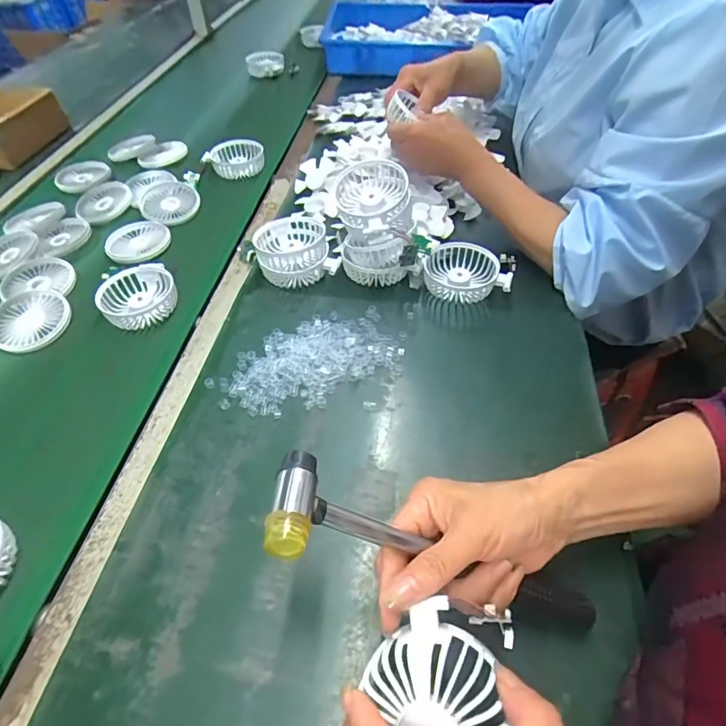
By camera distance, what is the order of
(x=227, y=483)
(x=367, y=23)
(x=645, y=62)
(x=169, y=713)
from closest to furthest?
(x=169, y=713)
(x=227, y=483)
(x=645, y=62)
(x=367, y=23)

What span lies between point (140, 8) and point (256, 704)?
2.066 metres

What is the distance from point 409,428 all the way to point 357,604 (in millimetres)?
161

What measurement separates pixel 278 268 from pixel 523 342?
0.298 meters

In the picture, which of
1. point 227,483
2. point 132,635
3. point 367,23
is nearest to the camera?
point 132,635

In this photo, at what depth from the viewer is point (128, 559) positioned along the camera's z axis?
0.361 m

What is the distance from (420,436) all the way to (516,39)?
67.9 cm

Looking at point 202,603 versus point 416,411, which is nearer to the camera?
point 202,603

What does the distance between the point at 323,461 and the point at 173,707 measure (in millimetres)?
198

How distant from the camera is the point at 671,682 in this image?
10.04 inches

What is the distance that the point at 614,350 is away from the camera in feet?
2.346

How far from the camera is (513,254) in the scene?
59.3 cm

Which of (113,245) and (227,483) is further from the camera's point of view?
(113,245)

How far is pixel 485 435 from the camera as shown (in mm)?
440

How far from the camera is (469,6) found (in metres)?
1.097

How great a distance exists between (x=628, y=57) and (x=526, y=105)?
282 millimetres

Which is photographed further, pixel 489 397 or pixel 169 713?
pixel 489 397

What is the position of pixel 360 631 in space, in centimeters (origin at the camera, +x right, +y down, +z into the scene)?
(-0.2, 19.3, 33.0)

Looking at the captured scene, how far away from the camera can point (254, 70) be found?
3.504 ft

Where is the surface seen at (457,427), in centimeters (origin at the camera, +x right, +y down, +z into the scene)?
(9.1, 6.2, 44.6)

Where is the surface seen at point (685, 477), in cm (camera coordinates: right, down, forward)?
(22.7, 8.1, 32.3)

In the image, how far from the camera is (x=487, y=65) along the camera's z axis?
0.748 m

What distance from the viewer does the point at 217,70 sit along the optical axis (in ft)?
4.400
